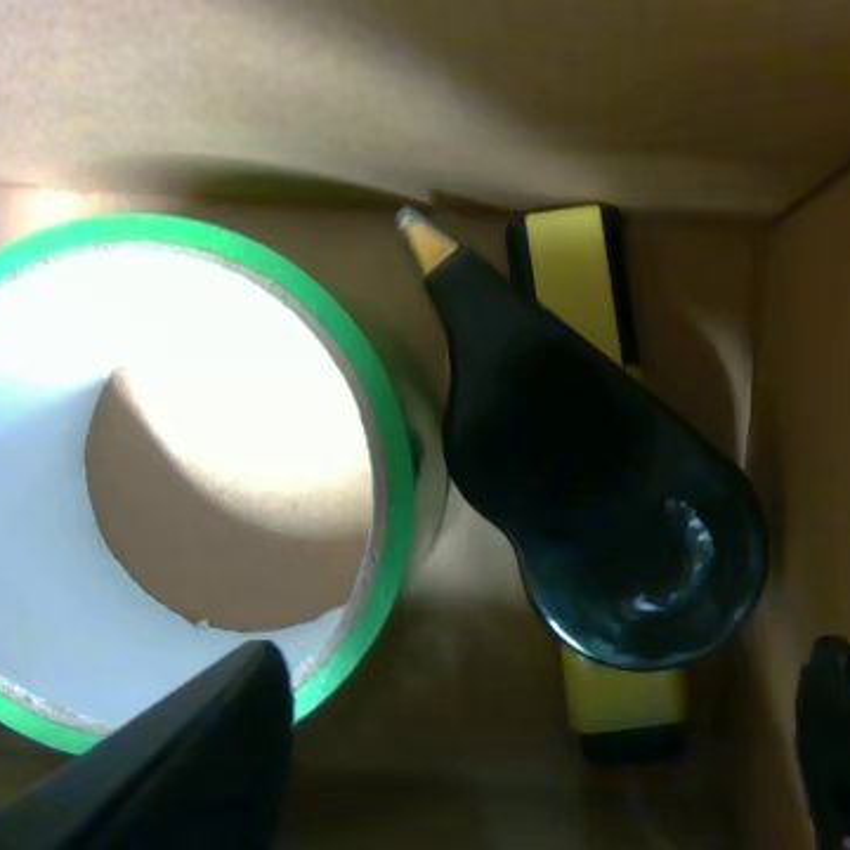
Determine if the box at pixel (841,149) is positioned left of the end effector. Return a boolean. False
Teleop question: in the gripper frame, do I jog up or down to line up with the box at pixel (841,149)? The gripper should go up.
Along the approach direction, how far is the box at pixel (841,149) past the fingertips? Still 51 mm.
